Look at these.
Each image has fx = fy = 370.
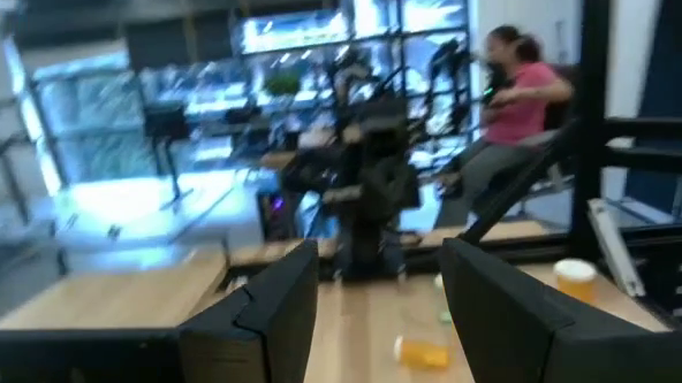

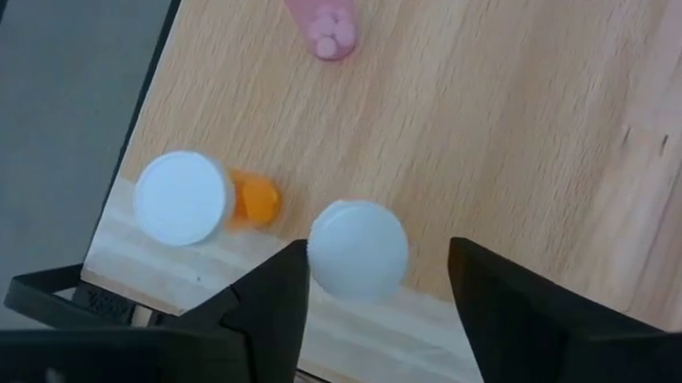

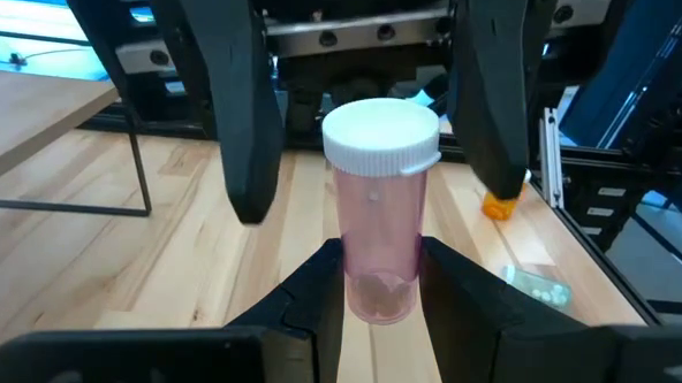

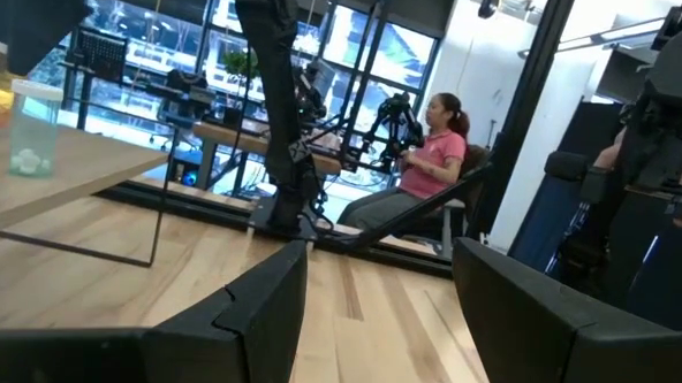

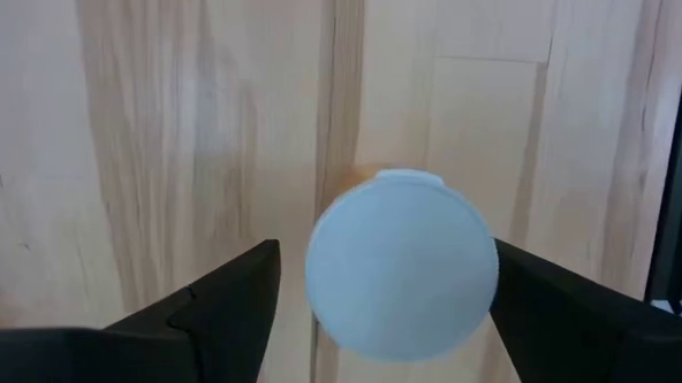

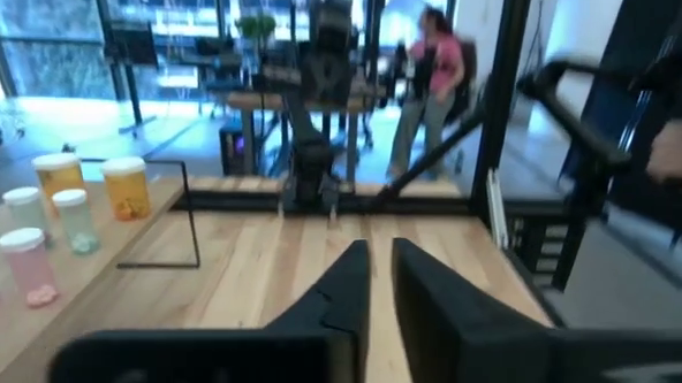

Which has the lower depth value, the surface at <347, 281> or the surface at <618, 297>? Should be the surface at <347, 281>.
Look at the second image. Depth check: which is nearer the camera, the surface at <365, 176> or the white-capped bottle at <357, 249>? The white-capped bottle at <357, 249> is closer.
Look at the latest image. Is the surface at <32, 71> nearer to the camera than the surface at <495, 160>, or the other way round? The surface at <495, 160>, it seems.
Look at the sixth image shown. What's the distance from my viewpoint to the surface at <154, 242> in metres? The surface at <154, 242> sits about 0.7 meters away.
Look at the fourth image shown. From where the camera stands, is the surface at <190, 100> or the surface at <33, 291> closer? Looks like the surface at <33, 291>.
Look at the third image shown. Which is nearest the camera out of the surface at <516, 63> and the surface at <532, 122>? The surface at <516, 63>, by the look of it.
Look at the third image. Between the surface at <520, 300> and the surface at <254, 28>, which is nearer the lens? Closer: the surface at <520, 300>
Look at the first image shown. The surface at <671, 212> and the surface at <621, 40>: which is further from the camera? the surface at <621, 40>
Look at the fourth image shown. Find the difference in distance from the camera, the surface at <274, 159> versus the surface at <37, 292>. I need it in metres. Around 0.3 meters deeper.
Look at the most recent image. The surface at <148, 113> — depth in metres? The surface at <148, 113> sits about 4.3 meters away.
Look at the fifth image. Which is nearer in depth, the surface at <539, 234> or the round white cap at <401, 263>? The round white cap at <401, 263>, by the look of it.
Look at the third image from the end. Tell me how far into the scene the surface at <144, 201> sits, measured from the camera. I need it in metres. The surface at <144, 201> sits about 0.7 meters away.
